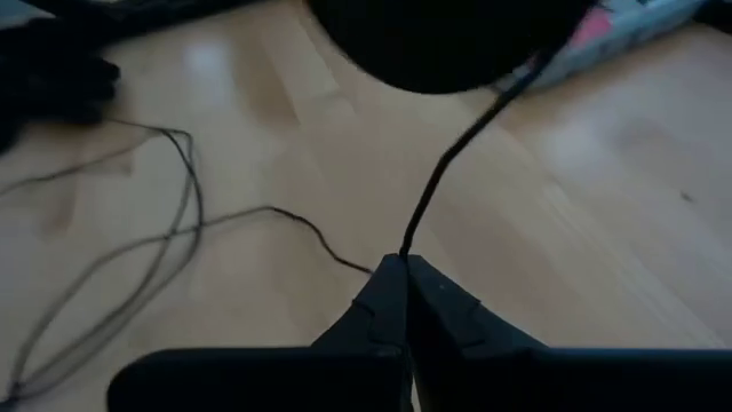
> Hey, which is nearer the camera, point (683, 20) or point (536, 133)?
point (536, 133)
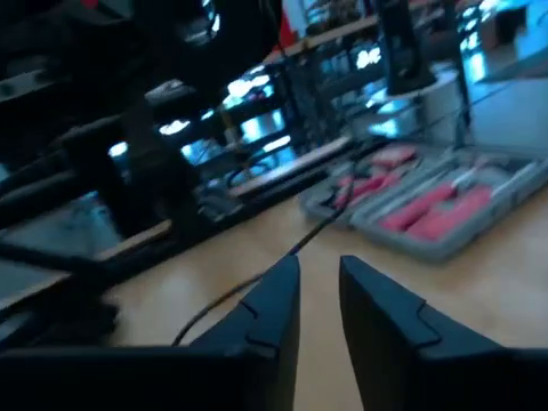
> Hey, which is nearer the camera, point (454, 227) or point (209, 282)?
point (454, 227)
